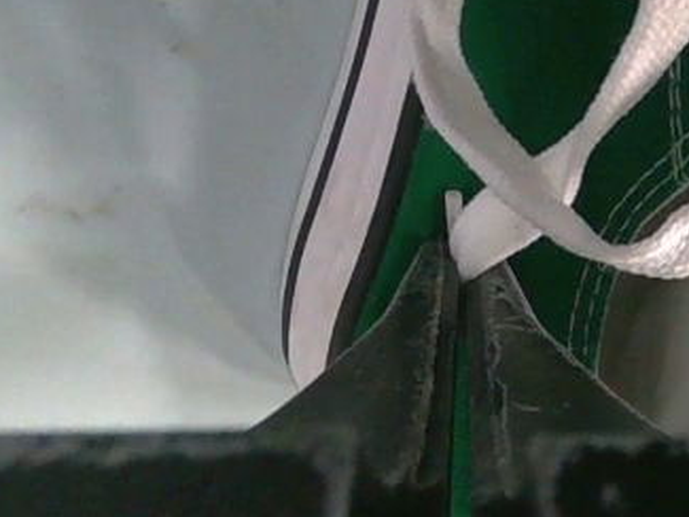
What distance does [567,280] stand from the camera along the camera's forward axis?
14.5cm

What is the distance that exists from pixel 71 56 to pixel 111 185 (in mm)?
23

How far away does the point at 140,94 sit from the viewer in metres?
0.15

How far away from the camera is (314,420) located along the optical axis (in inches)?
3.31

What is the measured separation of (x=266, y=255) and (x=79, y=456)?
0.14 metres

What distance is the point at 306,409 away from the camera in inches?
3.46

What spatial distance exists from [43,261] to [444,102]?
0.08 meters

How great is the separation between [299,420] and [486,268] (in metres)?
0.05

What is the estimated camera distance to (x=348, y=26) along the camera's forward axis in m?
0.15

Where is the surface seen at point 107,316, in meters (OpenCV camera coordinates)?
(-0.040, 0.010, 0.168)

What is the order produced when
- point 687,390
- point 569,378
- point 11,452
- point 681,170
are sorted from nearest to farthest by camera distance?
point 11,452, point 569,378, point 681,170, point 687,390

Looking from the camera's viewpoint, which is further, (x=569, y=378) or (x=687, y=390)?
(x=687, y=390)

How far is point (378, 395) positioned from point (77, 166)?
0.08m

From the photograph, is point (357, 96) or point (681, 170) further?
point (357, 96)

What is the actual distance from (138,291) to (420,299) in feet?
0.22

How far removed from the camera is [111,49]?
14.0cm

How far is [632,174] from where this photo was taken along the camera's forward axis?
0.13 meters

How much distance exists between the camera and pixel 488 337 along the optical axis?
0.10 m

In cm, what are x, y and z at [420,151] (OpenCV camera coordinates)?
(1.2, -1.6, 13.9)

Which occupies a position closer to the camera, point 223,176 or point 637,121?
point 637,121

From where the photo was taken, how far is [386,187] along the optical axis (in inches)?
5.62

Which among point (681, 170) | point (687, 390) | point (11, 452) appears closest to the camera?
point (11, 452)

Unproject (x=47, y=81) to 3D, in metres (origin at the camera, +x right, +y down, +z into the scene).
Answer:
(-0.043, -0.026, 0.140)
